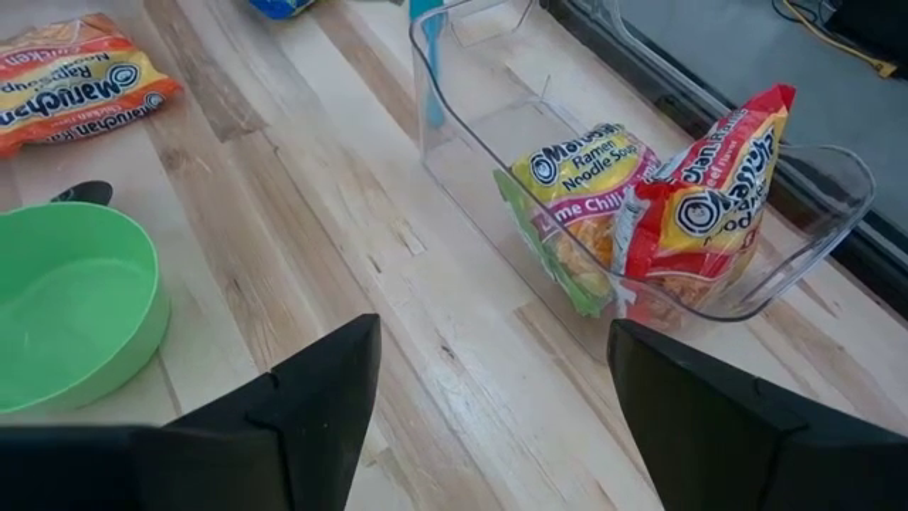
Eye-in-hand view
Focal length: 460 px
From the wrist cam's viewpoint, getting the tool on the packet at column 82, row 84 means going up.
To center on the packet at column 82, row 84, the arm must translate left.
